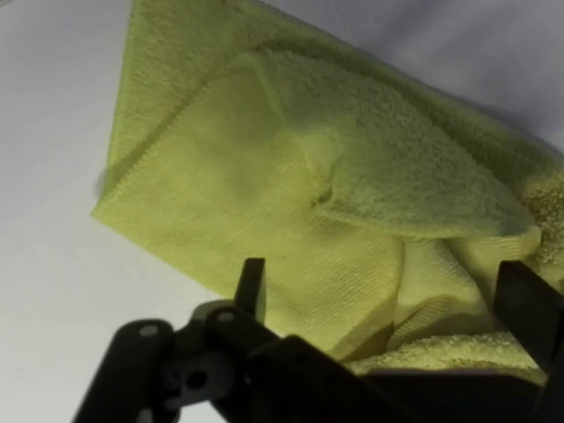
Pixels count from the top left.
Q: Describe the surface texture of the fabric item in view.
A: fuzzy and looped, like terry
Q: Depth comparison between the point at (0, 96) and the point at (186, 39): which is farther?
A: The point at (0, 96).
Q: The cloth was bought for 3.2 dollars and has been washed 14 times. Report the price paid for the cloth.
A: The cloth was bought for 3.2 dollars.
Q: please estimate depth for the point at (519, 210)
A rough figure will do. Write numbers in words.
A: Seventeen centimetres.
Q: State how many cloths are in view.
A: one
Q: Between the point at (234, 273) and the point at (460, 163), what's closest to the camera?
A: The point at (460, 163).
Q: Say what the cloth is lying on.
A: The cloth is lying on a pale, plain surface.
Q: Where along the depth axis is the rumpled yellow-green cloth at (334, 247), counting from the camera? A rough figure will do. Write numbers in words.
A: Twenty centimetres.
